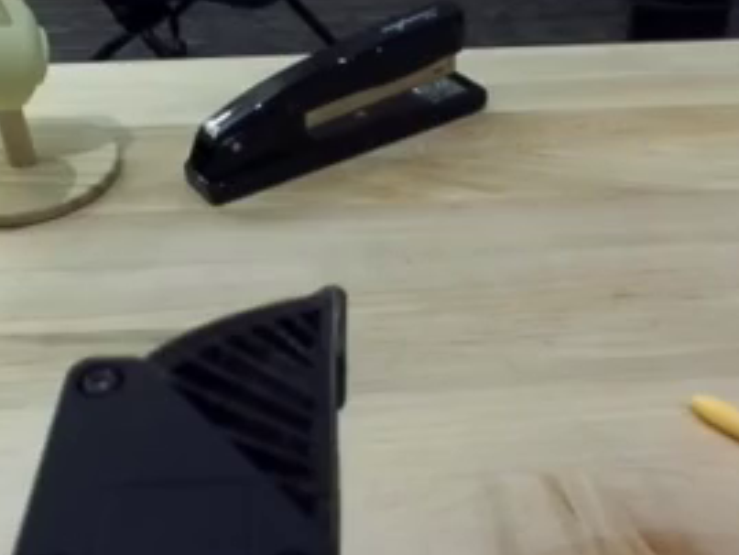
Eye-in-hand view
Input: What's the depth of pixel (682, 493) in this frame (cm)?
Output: Somewhere near 37.5 centimetres.
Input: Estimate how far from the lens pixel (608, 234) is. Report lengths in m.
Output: Close to 0.497 metres.
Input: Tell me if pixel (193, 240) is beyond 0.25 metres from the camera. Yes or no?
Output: Yes
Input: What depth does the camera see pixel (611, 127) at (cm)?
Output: Its depth is about 57.7 centimetres.
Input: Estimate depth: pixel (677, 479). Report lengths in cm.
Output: The camera is 38.0 centimetres from pixel (677, 479).
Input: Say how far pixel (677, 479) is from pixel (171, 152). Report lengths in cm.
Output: 32.6 centimetres
